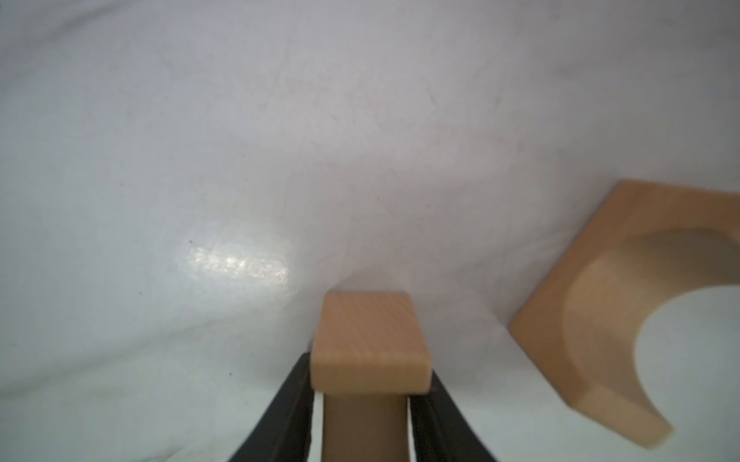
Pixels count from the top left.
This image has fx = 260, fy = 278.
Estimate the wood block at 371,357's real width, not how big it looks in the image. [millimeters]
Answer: 29 mm
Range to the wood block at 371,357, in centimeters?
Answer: 6.3 cm
